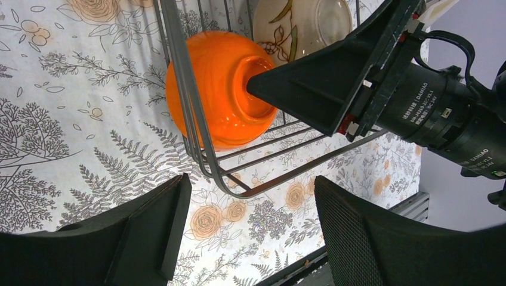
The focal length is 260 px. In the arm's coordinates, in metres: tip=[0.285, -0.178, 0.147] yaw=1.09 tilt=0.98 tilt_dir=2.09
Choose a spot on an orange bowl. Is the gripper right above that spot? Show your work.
Orange bowl: pixel (229, 59)
Going straight down, the gripper lands at: (165, 153)
Gap right in the picture ≈ 0.026 m
Gap up in the picture ≈ 0.081 m
Picture right, in the arm's axes = (cos(yaw), sin(yaw)) = (cos(1.09), sin(1.09)) = (0.462, 0.887)
Picture up, in the arm's axes = (-sin(yaw), cos(yaw)) = (-0.887, 0.462)
Move = gap right · picture right + gap up · picture up = 0.026 · (0.462, 0.887) + 0.081 · (-0.887, 0.462) = (-0.060, 0.060) m
Target = tip + move = (0.285, -0.178) + (-0.060, 0.060) = (0.225, -0.118) m
Distance to move = √((-0.060)² + 0.060²) = 0.085 m
Lined up (within 0.02 m)? 0.085 ≥ 0.02, so no
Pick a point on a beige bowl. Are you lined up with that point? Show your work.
Beige bowl: pixel (298, 25)
Going straight down, the gripper lands at: (165, 153)
Gap right in the picture ≈ 0.104 m
Gap up in the picture ≈ 0.124 m
Picture right, in the arm's axes = (cos(yaw), sin(yaw)) = (cos(1.09), sin(1.09)) = (0.462, 0.887)
Picture up, in the arm's axes = (-sin(yaw), cos(yaw)) = (-0.887, 0.462)
Move = gap right · picture right + gap up · picture up = 0.104 · (0.462, 0.887) + 0.124 · (-0.887, 0.462) = (-0.062, 0.150) m
Target = tip + move = (0.285, -0.178) + (-0.062, 0.150) = (0.223, -0.028) m
Distance to move = √((-0.062)² + 0.150²) = 0.162 m
Lined up (within 0.02 m)? 0.162 ≥ 0.02, so no
